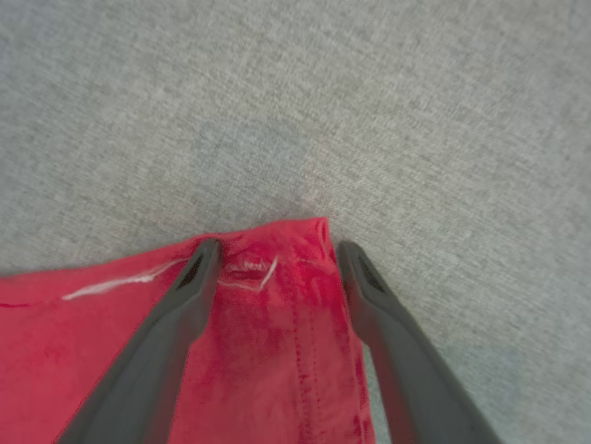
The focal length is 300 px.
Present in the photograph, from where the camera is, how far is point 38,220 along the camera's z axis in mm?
109

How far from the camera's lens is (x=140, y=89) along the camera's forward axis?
109mm

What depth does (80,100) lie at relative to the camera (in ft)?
0.356

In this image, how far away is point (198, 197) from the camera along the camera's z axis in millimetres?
114

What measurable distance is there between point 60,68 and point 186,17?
5.3 centimetres

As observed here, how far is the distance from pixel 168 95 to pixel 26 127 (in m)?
0.059

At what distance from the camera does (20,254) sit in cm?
10.9

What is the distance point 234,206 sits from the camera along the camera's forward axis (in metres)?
0.114

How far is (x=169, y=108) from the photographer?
0.110 m

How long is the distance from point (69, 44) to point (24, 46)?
18mm

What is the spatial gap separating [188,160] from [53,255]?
66 mm

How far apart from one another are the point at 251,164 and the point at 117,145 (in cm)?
5.3

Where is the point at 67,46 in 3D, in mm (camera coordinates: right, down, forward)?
(-86, -67, 104)

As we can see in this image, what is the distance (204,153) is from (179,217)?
2.6cm

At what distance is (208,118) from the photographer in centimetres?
11.1

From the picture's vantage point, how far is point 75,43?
0.343 feet

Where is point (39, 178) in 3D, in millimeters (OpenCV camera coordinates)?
(-100, -17, 108)

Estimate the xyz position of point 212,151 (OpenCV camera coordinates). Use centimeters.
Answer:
(-3.2, -2.7, 11.3)
